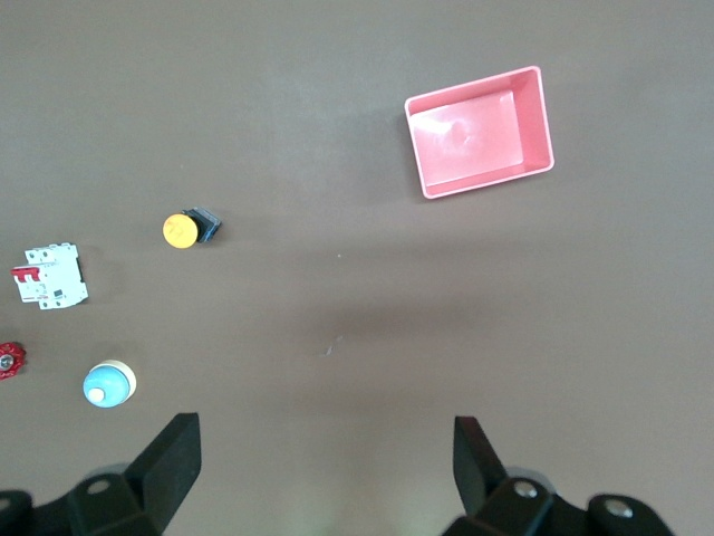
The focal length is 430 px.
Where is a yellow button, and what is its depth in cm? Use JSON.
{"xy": [180, 228], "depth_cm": 46.7}
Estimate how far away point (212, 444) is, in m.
0.631
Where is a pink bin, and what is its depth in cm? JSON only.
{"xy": [480, 133], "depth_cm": 52.4}
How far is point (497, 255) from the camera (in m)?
0.557
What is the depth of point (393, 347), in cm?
58.9
